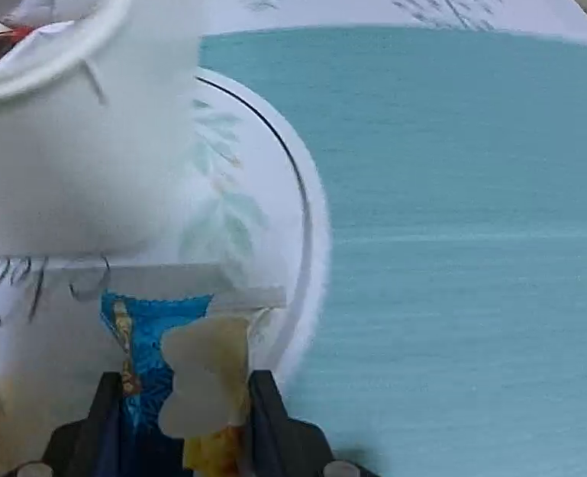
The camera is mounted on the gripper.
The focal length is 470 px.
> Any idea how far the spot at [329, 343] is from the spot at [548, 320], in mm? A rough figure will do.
74
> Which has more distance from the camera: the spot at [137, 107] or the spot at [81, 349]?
spot at [81, 349]
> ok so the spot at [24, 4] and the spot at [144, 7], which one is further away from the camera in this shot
spot at [24, 4]
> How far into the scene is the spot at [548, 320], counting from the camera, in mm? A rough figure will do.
135
